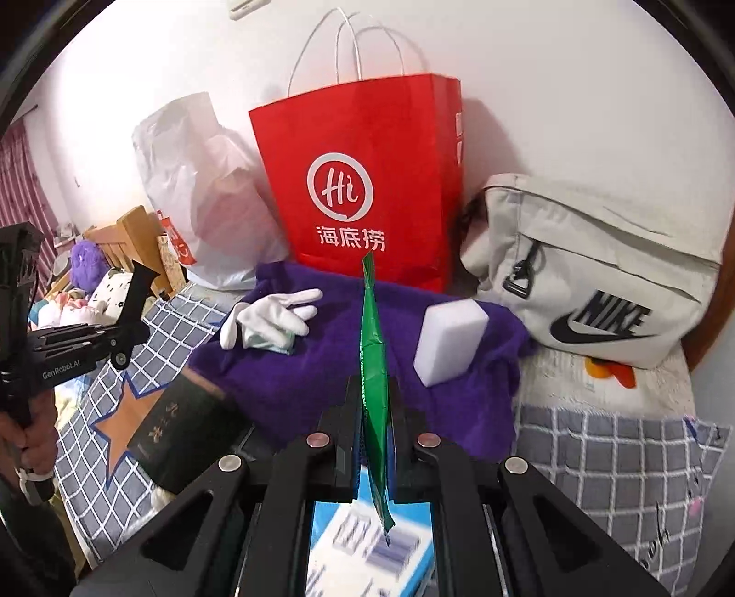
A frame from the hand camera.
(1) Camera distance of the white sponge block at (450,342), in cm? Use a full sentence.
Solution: The white sponge block at (450,342) has a depth from the camera of 23.0 cm.
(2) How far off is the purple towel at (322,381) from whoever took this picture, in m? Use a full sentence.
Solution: From where the picture was taken, the purple towel at (322,381) is about 0.292 m away.
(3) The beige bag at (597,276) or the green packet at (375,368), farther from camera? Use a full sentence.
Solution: Out of the beige bag at (597,276) and the green packet at (375,368), the one further from the camera is the beige bag.
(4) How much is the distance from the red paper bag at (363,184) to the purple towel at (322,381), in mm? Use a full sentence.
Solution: From the red paper bag at (363,184) to the purple towel at (322,381) it is 213 mm.
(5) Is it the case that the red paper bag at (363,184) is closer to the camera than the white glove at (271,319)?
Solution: Yep
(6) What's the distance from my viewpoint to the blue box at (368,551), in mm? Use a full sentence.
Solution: The distance between the lens and the blue box at (368,551) is 129 mm.
